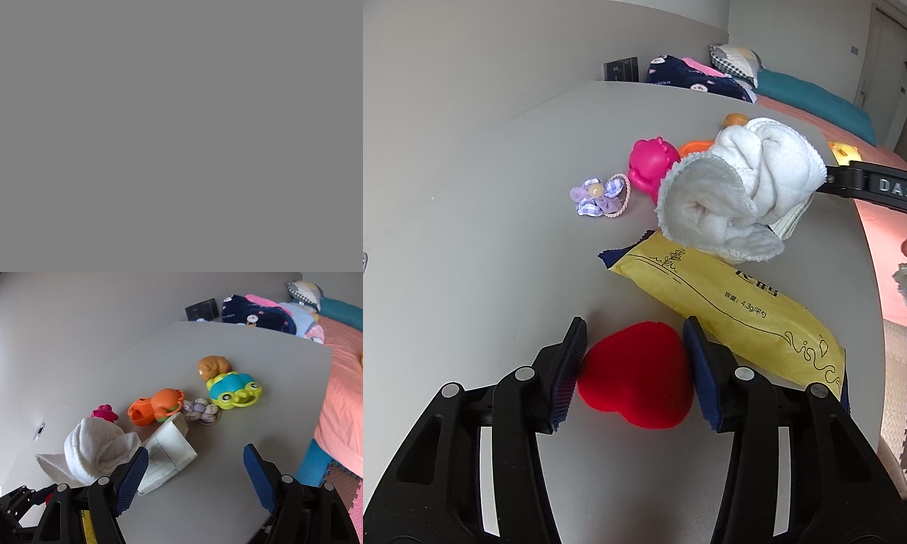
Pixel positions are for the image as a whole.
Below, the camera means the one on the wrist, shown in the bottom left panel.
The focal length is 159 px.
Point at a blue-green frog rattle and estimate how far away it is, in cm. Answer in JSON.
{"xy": [234, 389], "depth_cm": 16.1}
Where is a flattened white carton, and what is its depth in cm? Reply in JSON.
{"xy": [167, 453], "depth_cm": 12.2}
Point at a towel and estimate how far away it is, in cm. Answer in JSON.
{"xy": [93, 448], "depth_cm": 9.0}
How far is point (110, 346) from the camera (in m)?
0.39
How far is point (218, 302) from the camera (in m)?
0.59
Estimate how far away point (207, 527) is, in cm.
10.0
